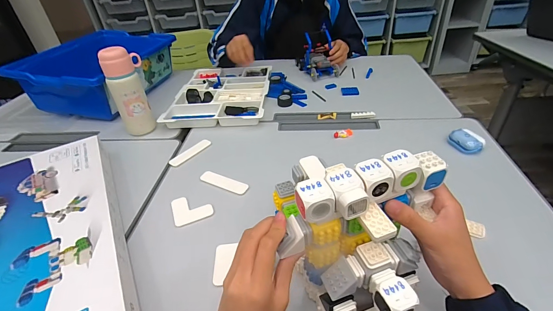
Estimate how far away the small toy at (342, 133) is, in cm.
68.2
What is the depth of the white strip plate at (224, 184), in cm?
58.3
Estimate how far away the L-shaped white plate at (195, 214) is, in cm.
53.7
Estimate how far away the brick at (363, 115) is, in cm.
74.9
